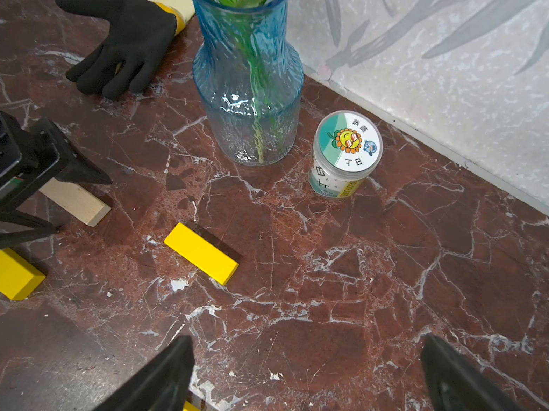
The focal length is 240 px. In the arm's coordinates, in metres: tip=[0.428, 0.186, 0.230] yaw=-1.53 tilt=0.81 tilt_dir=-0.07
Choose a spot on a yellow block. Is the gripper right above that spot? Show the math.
Yellow block: at (189, 245)
Going straight down, the gripper lands at: (288, 313)
Offset right in the image ≈ -0.127 m
Offset up in the image ≈ 0.074 m
Image right, in the arm's axes = (cos(yaw), sin(yaw)) = (cos(-1.53), sin(-1.53)) = (0.041, -0.999)
Image up, in the arm's axes = (-sin(yaw), cos(yaw)) = (0.999, 0.041)
Move = offset right × image right + offset up × image up = -0.127 × (0.041, -0.999) + 0.074 × (0.999, 0.041) = (0.069, 0.130) m
Goal = tip + move = (0.428, 0.186) + (0.069, 0.130) = (0.497, 0.316) m
Distance to move = √(0.069² + 0.130²) = 0.147 m
Lined up (within 0.02 m)? 0.147 ≥ 0.02, so no
